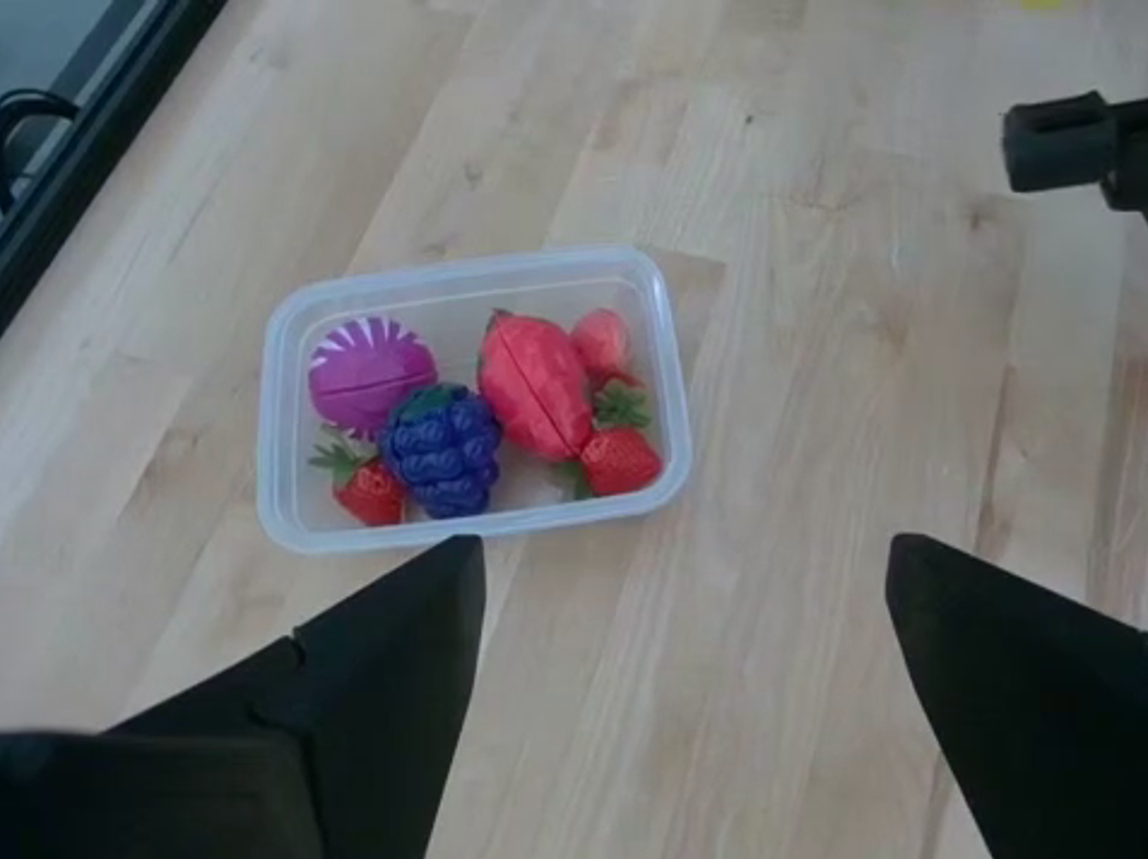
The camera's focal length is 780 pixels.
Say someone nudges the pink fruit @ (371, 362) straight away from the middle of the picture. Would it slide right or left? Left.
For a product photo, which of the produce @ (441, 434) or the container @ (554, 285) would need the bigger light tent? The container.
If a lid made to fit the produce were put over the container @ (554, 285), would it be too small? Yes.
